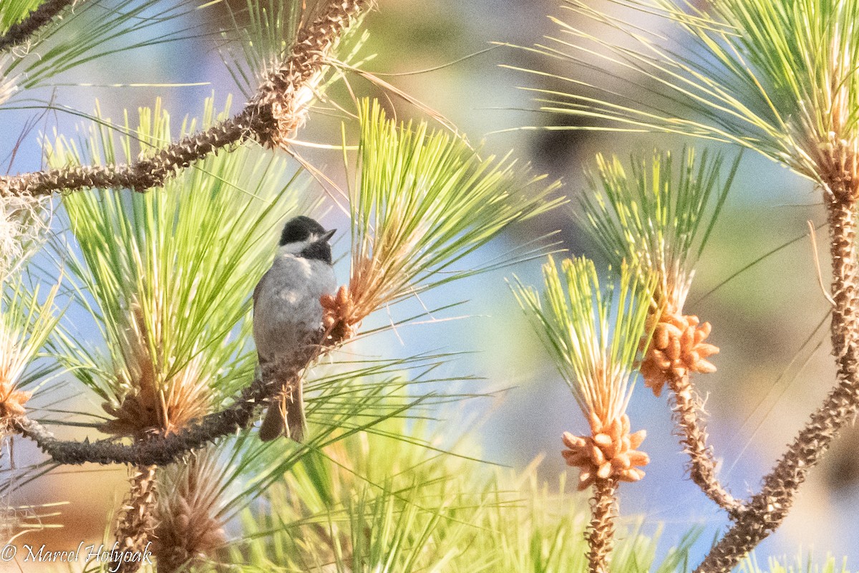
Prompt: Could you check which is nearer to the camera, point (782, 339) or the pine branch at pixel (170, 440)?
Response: The closer one is the pine branch at pixel (170, 440).

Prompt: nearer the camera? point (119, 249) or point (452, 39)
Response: Point (119, 249) is nearer the lens.

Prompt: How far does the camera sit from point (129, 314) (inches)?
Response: About 23.7 in.

